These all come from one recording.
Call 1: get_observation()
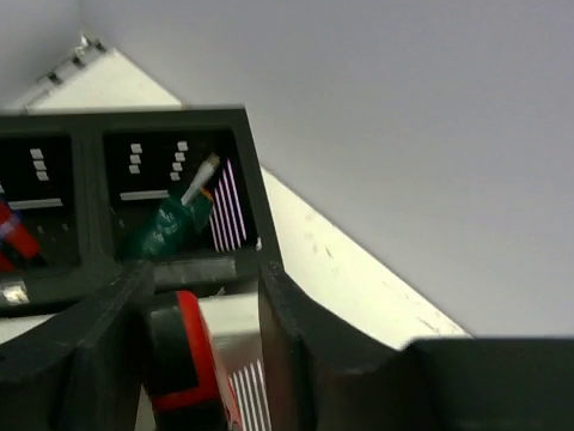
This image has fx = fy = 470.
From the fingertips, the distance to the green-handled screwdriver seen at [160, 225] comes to 13.9 cm.
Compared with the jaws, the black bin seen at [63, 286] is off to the left.
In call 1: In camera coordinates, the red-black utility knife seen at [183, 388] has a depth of 11.5 cm.
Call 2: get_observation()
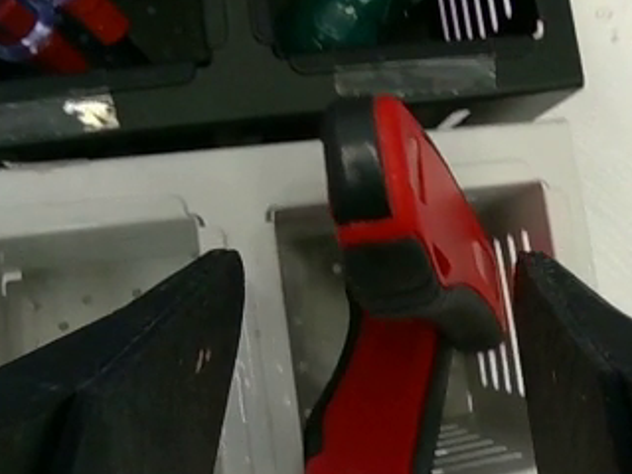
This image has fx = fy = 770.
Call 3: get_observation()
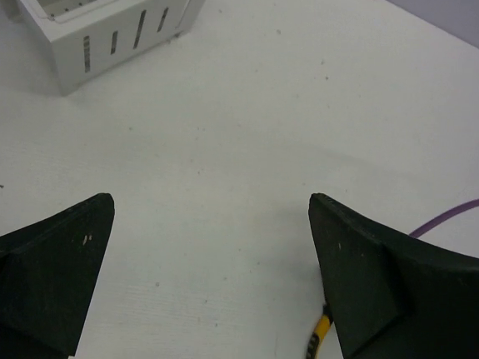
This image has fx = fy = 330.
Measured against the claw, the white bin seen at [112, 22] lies left.
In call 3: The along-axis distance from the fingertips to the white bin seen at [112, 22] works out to 20.6 cm.
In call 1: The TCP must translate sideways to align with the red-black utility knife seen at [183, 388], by 0.4 cm to the left.
